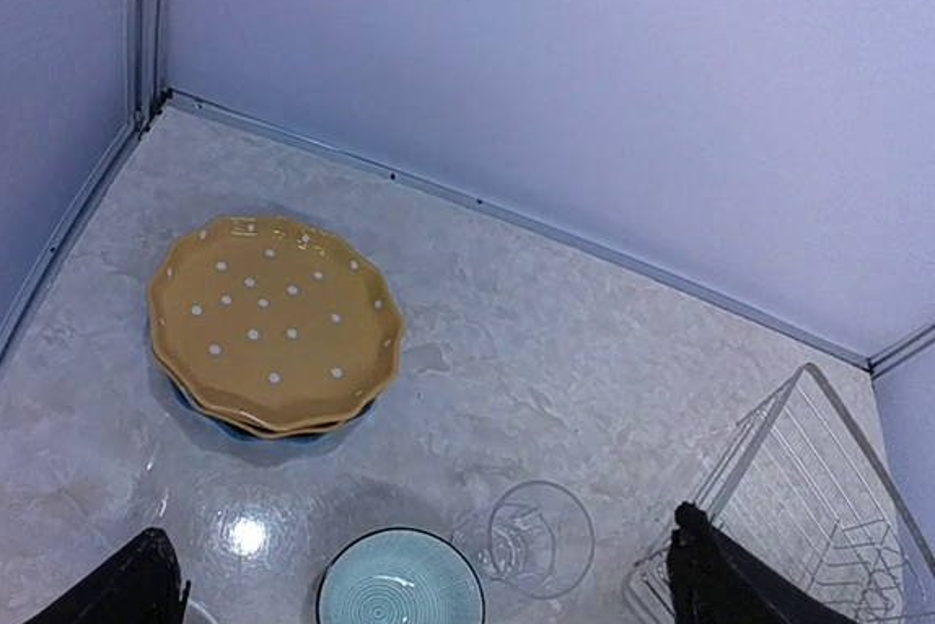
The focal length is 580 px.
My hand camera: how far up or down to the blue speckled plate seen at (401,602) from my aim?
down: 273 mm
Report the distance the blue speckled plate seen at (401,602) lies ahead of the fingertips along the gripper's heading.
159 mm
